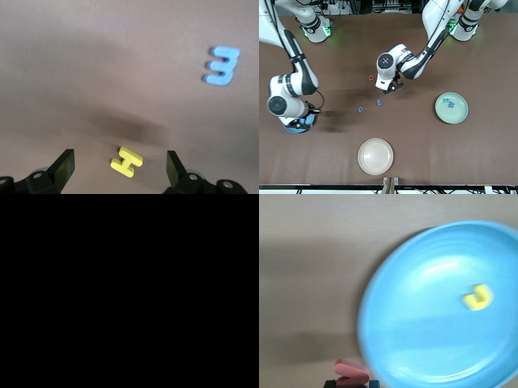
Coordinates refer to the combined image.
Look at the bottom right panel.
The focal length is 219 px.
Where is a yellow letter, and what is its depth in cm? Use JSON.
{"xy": [476, 297], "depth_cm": 22.9}
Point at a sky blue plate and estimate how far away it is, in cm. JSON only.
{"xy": [411, 344], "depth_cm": 24.3}
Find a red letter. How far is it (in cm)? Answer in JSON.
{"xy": [352, 373], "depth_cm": 14.6}
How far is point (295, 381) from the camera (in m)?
0.251
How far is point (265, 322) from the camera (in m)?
0.226
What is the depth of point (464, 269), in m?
0.222
